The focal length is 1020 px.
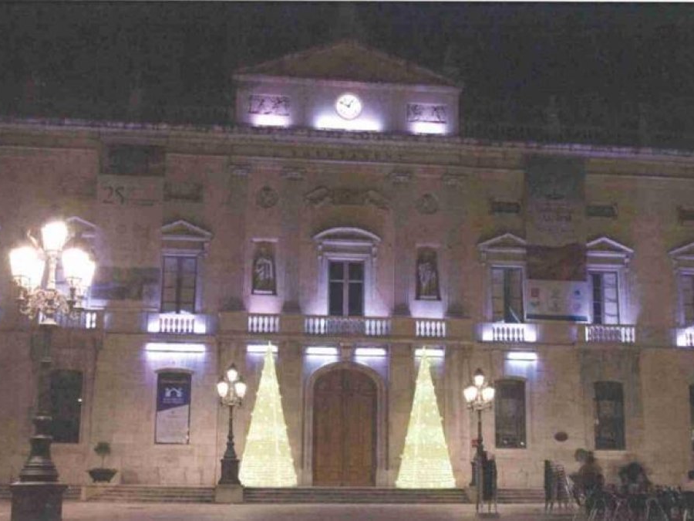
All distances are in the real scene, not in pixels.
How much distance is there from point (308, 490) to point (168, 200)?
396 inches

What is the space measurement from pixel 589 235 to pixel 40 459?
2275 centimetres

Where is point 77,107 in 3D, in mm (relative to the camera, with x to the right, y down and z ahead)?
(-8723, -4944, 33133)

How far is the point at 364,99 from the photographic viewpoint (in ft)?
107

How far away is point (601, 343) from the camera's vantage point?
31891mm

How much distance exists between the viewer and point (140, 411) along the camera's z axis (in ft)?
99.6

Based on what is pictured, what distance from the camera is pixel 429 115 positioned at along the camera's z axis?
3283 cm

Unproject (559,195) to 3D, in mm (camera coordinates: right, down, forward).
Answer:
(6839, -2086, 32662)

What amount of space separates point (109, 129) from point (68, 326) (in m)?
6.21

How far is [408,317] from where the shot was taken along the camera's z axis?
102 feet

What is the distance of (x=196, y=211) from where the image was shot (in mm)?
31841

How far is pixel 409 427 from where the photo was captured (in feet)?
99.6

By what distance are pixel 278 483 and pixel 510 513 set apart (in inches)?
302

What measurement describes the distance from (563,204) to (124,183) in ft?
45.5

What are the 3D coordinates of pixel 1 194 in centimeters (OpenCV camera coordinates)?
(-1056, -201, 3137)

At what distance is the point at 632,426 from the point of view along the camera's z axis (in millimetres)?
31764

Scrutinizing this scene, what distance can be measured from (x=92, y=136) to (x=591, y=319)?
659 inches

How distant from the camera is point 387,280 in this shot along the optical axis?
1247 inches
